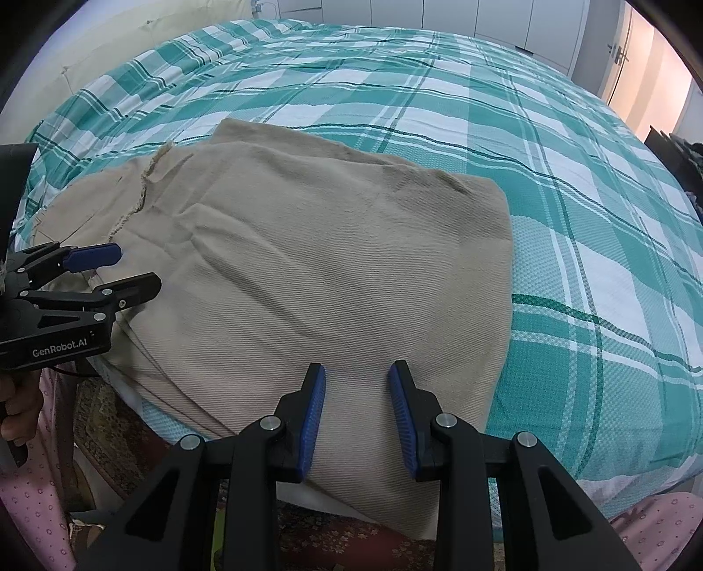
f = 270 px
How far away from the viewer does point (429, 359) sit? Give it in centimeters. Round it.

I'd estimate 13 centimeters.

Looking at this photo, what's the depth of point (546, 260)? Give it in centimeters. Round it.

I'd say 15 centimeters.

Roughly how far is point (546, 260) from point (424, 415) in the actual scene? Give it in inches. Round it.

I'd say 6 inches.

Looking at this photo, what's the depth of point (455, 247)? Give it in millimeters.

Close to 154 millimeters.

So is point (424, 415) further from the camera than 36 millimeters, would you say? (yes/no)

yes

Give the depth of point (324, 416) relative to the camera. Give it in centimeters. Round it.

It's about 12 centimeters away.

